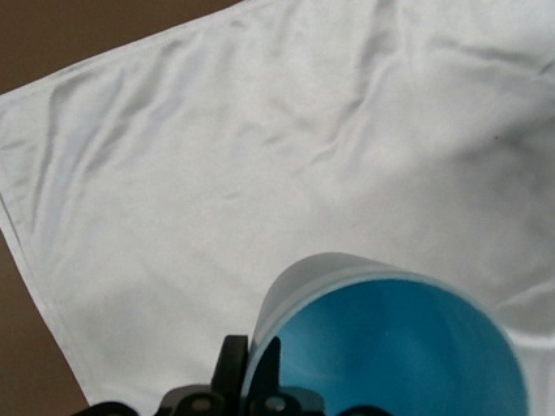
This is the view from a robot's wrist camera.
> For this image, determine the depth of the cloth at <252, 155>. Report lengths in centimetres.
45.2 cm
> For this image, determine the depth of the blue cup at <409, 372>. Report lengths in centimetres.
19.6 cm
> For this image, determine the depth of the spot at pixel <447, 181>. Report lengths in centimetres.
46.8 cm
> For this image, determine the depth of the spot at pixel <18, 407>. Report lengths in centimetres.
46.2 cm
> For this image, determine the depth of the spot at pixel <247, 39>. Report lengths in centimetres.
44.0 cm
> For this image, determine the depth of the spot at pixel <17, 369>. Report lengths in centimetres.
45.8 cm
